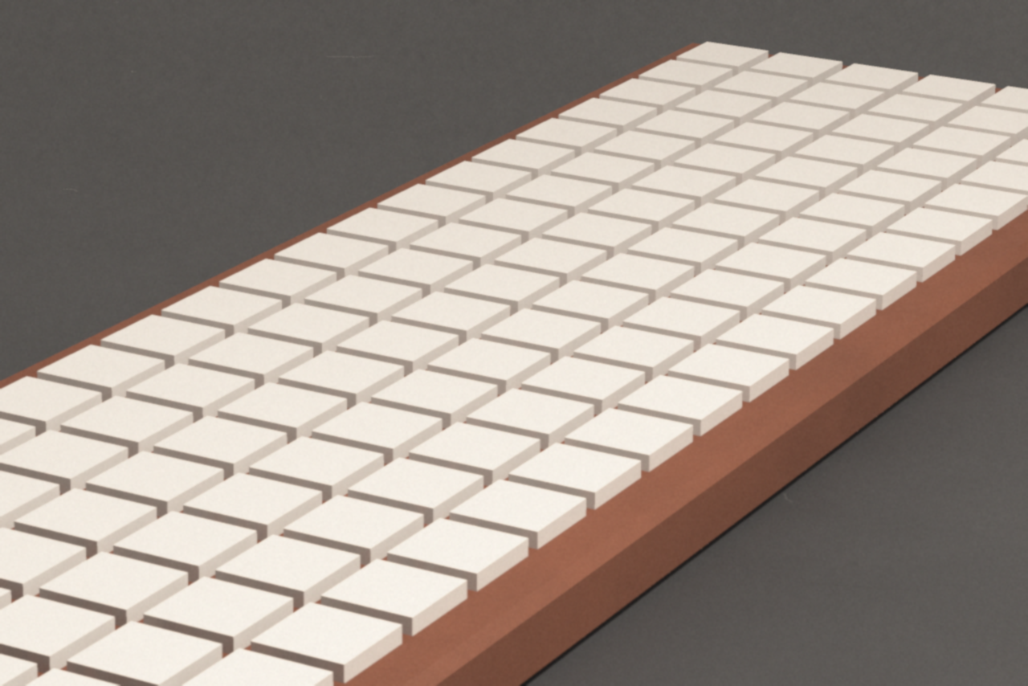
**Ranking the keyboard at (506,381) and the point at (76,644) by distance from the camera, which comes out farther?**
The keyboard at (506,381).

**Say how far the keyboard at (506,381) is from the point at (484,575). Use cm.**
8.3 centimeters.

**how far is the point at (371,243) from the point at (76,644) in real life
Use cm.**
19.0 centimeters.

**Which is nearer in depth, the point at (207,271) or the point at (656,663)?**
The point at (656,663).

